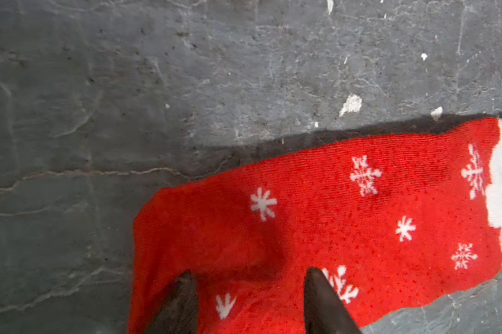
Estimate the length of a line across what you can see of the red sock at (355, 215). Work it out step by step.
Actual size ≈ 7.3 cm
Edges: (335, 144), (383, 315)
Apparent size = √((383 - 335)² + (315 - 144)²) = 178 px
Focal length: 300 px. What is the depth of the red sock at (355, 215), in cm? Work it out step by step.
Depth = focal length · actual size / apparent size = 300 · 7.3 / 178 = 12.3 cm
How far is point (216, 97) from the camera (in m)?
0.103
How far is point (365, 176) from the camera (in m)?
0.119
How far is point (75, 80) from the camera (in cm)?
8.7
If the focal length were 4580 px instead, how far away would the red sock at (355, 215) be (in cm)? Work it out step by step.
Depth = focal length · actual size / apparent size = 4580 · 7.3 / 178 = 187.8 cm
